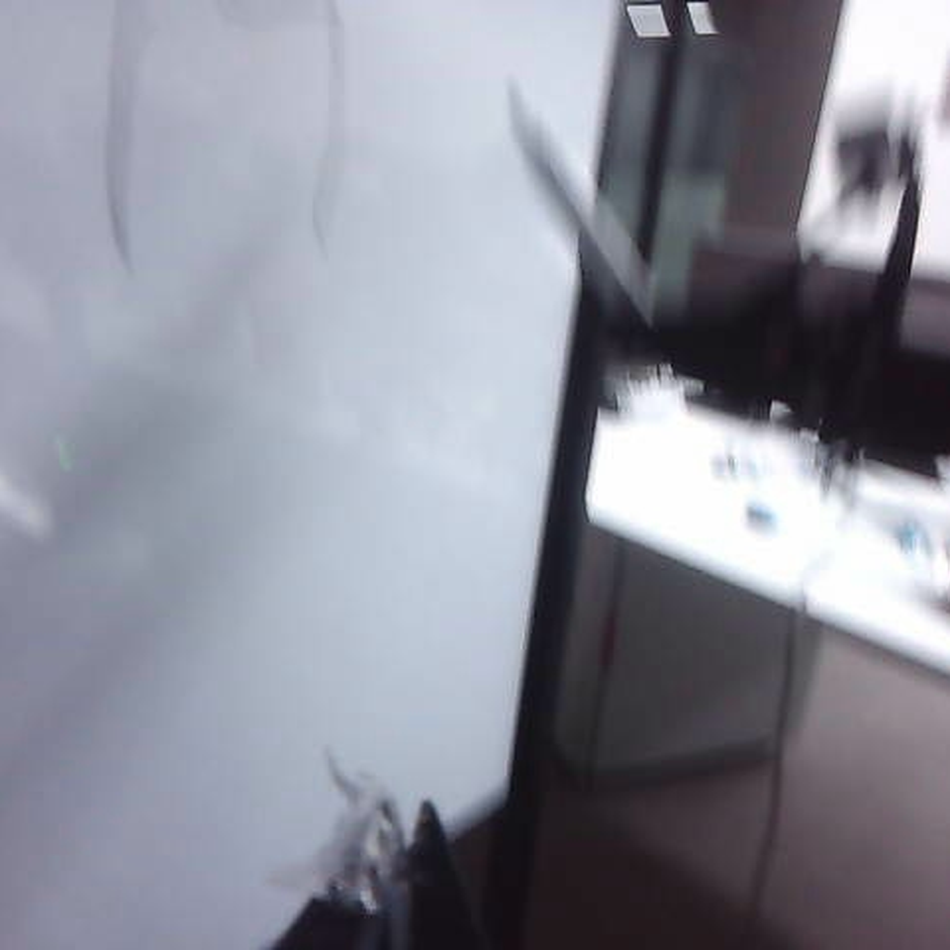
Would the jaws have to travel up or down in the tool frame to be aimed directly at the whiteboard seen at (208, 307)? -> down
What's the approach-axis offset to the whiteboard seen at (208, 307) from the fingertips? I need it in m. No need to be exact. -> 0.33 m
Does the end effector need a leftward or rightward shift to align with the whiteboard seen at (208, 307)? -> left
